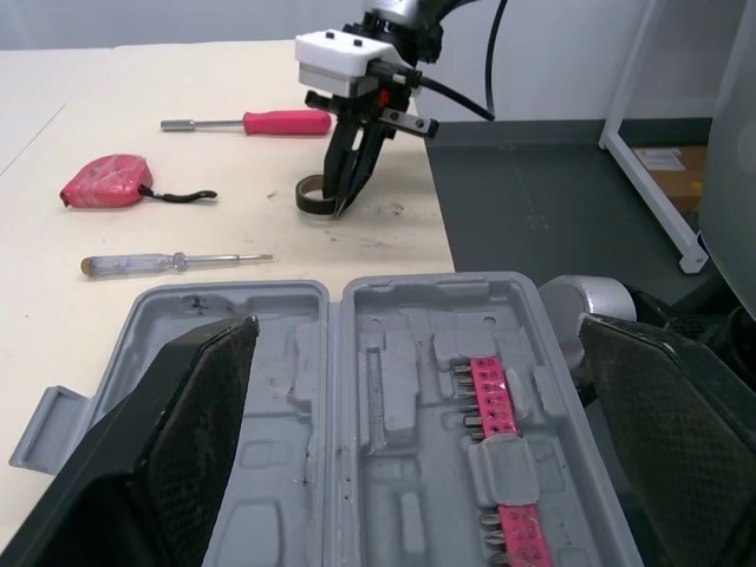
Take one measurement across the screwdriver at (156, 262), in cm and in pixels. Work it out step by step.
Actual size ≈ 13.1 cm
Edge pixels: (80, 267), (271, 256)
Size in pixels = √((271 - 80)² + (267 - 256)²) = 191 px
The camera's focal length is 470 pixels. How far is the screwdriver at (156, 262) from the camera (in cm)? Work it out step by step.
Depth = focal length · actual size / size in pixels = 470 · 13.1 / 191 = 32.2 cm
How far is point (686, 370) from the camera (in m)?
0.069
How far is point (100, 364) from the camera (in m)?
0.269
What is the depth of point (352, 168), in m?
0.335
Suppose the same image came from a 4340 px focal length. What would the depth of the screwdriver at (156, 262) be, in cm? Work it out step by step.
Depth = focal length · actual size / size in pixels = 4340 · 13.1 / 191 = 297.7 cm
